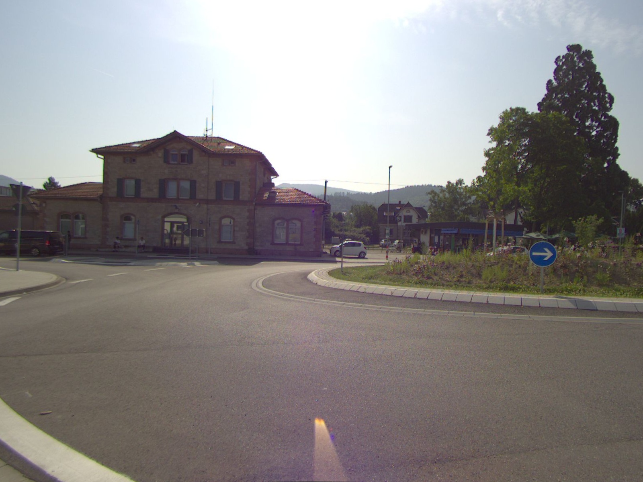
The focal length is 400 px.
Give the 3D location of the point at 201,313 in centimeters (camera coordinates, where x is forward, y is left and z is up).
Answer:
(827, 253, -147)

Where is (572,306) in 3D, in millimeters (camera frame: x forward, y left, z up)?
(8385, -5264, -1315)

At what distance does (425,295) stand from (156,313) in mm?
6265

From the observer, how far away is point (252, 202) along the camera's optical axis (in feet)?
114

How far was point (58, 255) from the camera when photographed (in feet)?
94.2

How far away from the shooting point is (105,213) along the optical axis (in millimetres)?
35362

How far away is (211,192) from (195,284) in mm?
22699

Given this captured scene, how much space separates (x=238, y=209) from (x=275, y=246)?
4536 mm

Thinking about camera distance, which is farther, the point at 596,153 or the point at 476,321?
the point at 596,153

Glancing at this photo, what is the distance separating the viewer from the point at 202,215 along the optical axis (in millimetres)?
35144

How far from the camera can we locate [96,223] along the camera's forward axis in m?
35.6

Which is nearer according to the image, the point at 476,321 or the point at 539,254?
the point at 476,321

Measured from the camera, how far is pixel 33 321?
301 inches

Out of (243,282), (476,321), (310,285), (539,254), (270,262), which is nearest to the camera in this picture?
(476,321)

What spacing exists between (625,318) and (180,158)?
3862cm

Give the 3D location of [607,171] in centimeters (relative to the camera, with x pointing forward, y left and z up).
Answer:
(5178, -3684, 864)

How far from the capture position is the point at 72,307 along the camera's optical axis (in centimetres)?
917

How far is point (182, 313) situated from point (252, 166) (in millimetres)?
28257

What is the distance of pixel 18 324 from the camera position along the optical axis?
734cm

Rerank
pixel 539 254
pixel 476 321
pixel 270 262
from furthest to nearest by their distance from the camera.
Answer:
1. pixel 270 262
2. pixel 539 254
3. pixel 476 321

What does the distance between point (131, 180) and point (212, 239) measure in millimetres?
9092

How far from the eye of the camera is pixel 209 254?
31.7 m
